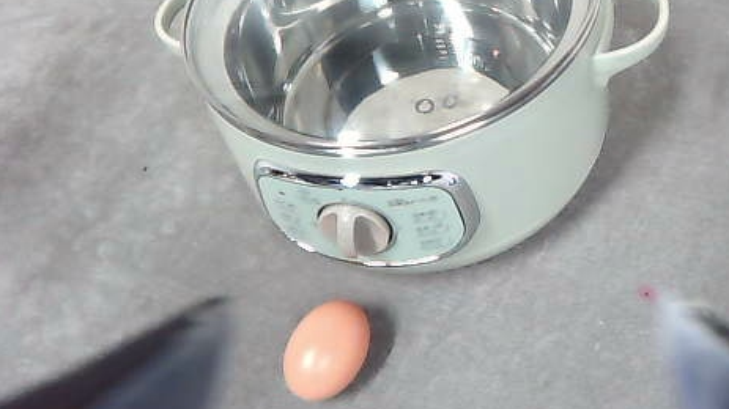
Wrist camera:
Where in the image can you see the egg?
(326, 350)
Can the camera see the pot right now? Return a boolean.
True
